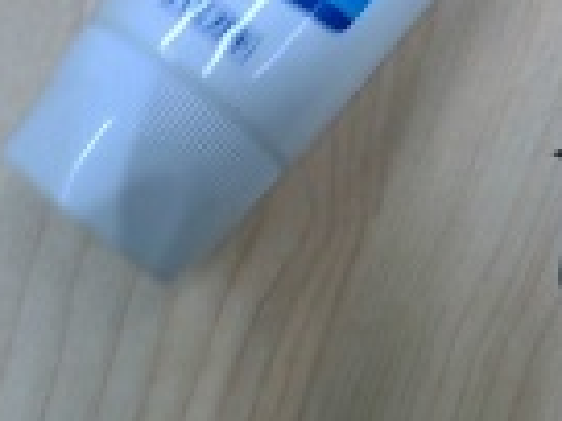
For this image, determine the depth of point (559, 146). A rough figure will do. Spell it out.
Sixteen centimetres.
From the camera, how far is point (183, 208)? A rough figure will do. Spell it out.
Thirteen centimetres.
the camera and point (411, 373) more than 7 centimetres apart? (Y/N)
Y.
